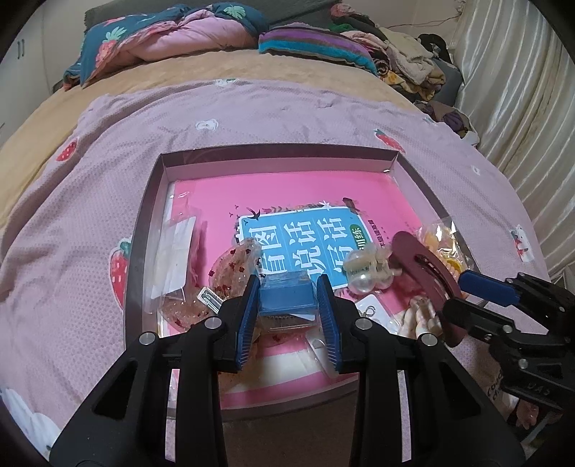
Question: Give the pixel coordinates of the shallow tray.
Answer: [280, 153]

